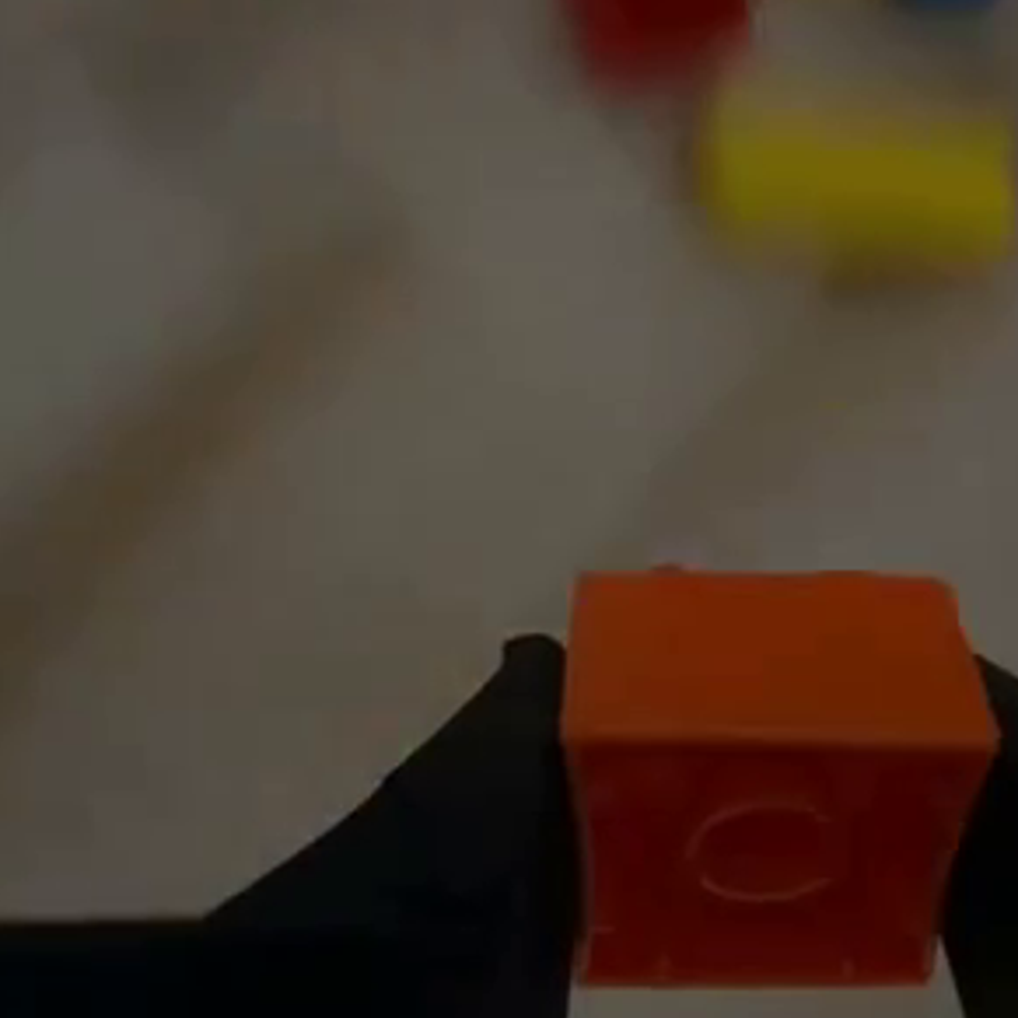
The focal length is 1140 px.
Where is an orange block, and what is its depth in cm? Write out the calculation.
Position in the image: (778, 732)
Opposite edges: (570, 776), (980, 783)
Apparent size = sqrt((980 - 570)**2 + (783 - 776)**2) = 410 px
Real size ~ 3.0 cm
Distance from the camera = focal length * real size / apparent size = 1140 * 3.0 / 410 = 8.3 cm
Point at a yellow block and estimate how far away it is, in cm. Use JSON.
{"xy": [865, 183], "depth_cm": 25.0}
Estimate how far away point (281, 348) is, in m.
0.217
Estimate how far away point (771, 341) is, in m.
0.257
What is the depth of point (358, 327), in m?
0.223
